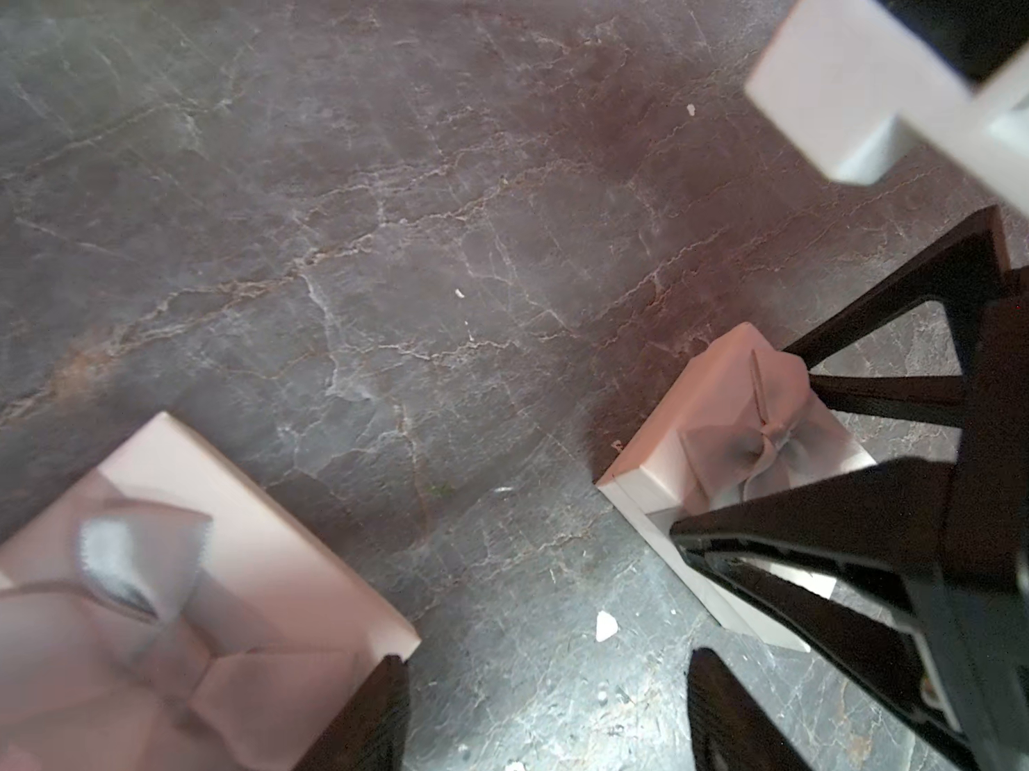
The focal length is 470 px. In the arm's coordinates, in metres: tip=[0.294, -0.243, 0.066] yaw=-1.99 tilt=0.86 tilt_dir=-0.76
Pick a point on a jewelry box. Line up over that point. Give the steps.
Jewelry box: at (716, 379)
Where the gripper would land: (484, 642)
Offset right in the picture: about 0.067 m
Offset up in the picture: about 0.077 m
Picture right, in the arm's axes = (cos(yaw), sin(yaw)) = (cos(-1.99), sin(-1.99)) = (-0.407, -0.913)
Picture up, in the arm's axes = (-sin(yaw), cos(yaw)) = (0.913, -0.407)
Move = offset right * picture right + offset up * picture up = 0.067 * (-0.407, -0.913) + 0.077 * (0.913, -0.407) = (0.043, -0.093) m
New position = tip + move = (0.294, -0.243) + (0.043, -0.093) = (0.337, -0.336) m
Length of the move = sqrt(0.043^2 + (-0.093)^2) = 0.102 m
Already lined up (within 0.02 m)? 0.102 >= 0.02, so no
